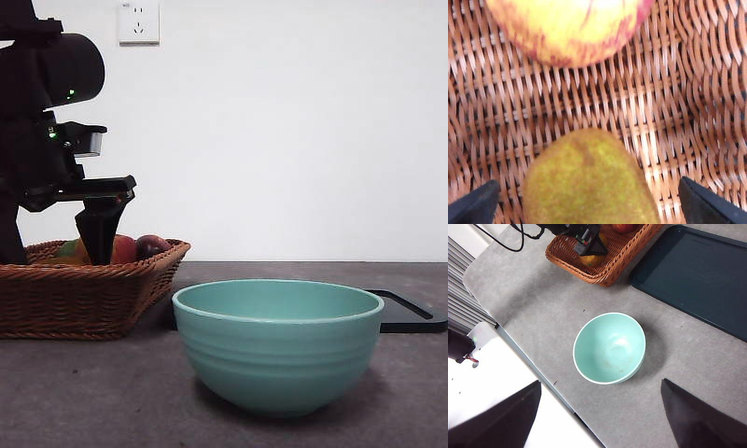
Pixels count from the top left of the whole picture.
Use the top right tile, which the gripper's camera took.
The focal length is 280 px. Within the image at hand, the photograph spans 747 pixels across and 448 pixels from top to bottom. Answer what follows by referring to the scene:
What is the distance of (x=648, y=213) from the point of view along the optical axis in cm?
11.6

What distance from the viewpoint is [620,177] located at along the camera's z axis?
11.2 centimetres

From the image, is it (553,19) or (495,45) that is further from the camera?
(495,45)

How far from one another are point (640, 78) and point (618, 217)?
0.084 metres

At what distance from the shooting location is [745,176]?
0.138m

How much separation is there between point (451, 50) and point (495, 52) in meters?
0.024

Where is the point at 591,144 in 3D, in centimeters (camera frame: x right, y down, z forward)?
(-0.2, 1.4, 11.4)

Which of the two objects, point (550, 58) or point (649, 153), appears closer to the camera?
point (550, 58)

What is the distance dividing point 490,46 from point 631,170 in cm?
10.4

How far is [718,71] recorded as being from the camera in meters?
0.142

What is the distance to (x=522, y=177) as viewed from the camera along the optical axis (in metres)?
0.155

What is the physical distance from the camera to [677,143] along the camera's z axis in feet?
0.529

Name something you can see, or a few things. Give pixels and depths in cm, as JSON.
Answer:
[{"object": "basket", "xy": [707, 95], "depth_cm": 14.9}, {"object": "red-and-yellow apple", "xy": [570, 10], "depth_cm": 9.5}, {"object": "golden oval fruit", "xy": [591, 199], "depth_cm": 10.9}]

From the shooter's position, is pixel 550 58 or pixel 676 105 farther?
pixel 676 105

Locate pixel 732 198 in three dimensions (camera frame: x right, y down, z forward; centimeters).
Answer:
(7.1, 4.6, 14.7)

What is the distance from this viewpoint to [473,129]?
0.154 meters

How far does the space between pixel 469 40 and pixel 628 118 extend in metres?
0.099

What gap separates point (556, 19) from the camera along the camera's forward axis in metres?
0.097
